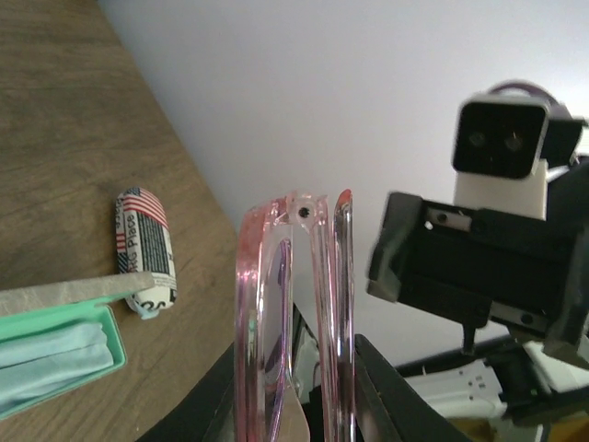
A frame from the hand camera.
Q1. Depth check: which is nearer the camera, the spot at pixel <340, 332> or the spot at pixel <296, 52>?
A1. The spot at pixel <340, 332>

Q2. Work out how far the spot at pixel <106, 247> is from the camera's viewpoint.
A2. 42.2 centimeters

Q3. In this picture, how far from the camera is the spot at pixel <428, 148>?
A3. 67.6 centimeters

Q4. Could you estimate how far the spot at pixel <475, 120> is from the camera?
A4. 19.6 centimeters

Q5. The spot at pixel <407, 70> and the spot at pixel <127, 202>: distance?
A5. 51.1 centimeters

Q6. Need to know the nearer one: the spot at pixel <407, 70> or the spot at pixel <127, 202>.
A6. The spot at pixel <127, 202>

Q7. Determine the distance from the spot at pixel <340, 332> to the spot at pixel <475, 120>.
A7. 17.1 centimeters

